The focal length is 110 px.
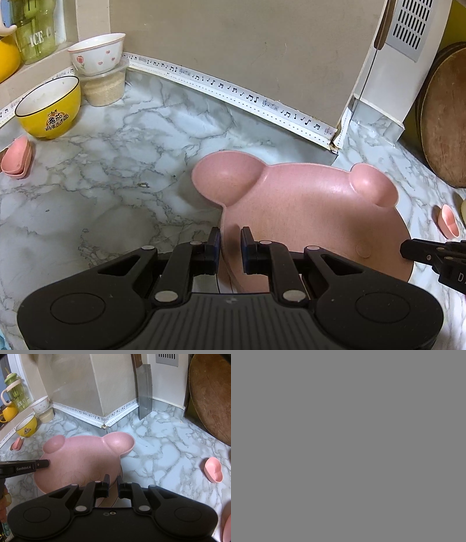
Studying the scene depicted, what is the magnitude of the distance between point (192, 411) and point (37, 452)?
62.9 cm

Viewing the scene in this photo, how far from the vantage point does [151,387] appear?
1.033ft

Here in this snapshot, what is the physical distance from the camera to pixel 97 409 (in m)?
0.256

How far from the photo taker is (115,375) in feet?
0.696

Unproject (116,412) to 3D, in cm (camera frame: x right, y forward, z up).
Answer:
(0.9, 28.3, 10.9)

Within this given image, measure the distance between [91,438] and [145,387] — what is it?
244 millimetres

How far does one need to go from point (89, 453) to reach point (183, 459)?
9.10 inches

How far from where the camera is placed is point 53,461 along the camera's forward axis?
214mm

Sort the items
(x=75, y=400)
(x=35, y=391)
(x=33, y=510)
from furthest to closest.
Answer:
(x=35, y=391), (x=75, y=400), (x=33, y=510)

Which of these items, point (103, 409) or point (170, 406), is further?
point (170, 406)

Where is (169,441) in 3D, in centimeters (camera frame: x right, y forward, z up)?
(16.3, 28.0, 3.2)

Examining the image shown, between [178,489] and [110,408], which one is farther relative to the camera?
[110,408]

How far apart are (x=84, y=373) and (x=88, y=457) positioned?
0.188 m

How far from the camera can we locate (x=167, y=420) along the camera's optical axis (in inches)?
13.56

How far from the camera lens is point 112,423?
271 mm

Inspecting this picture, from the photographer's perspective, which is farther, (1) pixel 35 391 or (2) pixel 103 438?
(1) pixel 35 391

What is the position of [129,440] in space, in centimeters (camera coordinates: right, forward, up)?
(3.2, 20.6, 2.3)

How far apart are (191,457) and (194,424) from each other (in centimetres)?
17.6

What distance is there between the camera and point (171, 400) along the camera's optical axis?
314mm

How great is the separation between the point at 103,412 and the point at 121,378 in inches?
4.23

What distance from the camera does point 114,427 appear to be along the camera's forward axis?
28.6cm

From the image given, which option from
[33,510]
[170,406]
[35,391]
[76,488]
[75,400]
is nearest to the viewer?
[33,510]

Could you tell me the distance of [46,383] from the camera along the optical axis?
372mm
